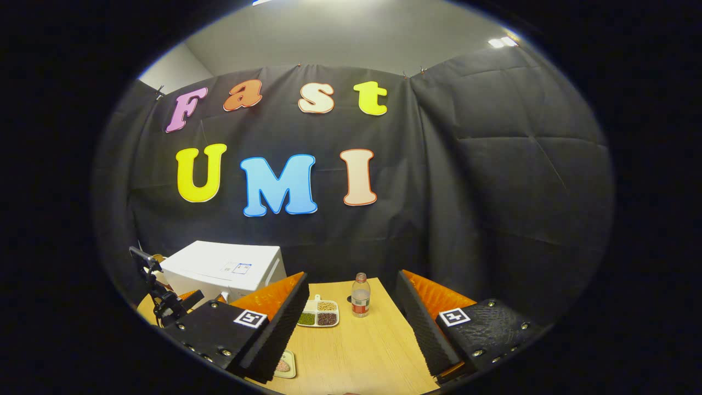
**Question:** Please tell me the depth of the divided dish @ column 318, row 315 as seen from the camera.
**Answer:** 45.5 cm

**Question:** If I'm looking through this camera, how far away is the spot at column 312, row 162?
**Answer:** 73.4 cm

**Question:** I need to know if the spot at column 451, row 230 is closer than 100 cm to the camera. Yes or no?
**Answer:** Yes

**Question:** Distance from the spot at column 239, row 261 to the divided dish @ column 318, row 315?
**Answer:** 32.1 cm

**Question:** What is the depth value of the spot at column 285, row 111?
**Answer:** 68.0 cm

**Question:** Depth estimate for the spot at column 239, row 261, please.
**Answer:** 41.6 cm

